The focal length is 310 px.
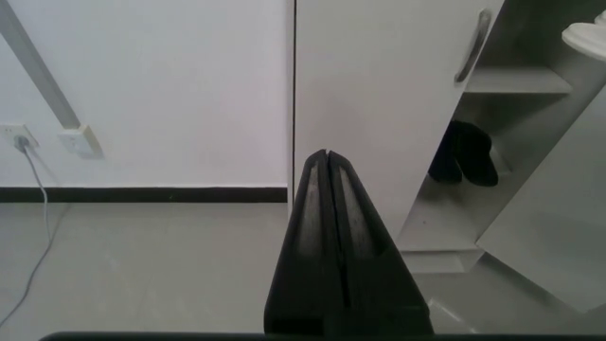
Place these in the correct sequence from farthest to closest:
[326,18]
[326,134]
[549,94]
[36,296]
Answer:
[36,296]
[549,94]
[326,134]
[326,18]

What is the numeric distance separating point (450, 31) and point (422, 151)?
0.749 feet

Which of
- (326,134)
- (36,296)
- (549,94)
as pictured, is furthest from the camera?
(36,296)

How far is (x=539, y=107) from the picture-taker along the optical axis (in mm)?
698

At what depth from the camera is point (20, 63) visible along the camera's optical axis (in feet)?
2.550

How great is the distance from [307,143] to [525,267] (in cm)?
71.0

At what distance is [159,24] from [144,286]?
2.477ft

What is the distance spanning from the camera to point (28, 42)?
2.435 ft

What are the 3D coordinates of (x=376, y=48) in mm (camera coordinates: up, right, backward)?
(179, 108, -446)

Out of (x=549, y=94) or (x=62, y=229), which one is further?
(x=62, y=229)

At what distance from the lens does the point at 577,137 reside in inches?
23.51

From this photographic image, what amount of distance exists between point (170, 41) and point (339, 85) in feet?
1.632

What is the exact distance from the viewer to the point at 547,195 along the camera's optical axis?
0.690 meters

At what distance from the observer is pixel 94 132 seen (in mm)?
936

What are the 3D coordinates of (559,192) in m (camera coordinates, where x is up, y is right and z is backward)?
(-0.044, 0.565, -0.671)

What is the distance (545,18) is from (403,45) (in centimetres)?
49.4

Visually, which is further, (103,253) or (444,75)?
(103,253)

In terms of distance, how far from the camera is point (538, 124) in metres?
0.700

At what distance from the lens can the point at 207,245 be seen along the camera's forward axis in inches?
41.34

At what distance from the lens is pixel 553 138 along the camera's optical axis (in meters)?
0.656

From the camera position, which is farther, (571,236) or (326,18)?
(571,236)

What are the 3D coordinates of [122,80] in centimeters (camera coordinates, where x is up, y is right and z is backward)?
(24.7, -47.5, -81.9)

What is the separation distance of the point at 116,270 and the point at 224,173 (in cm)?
45.9
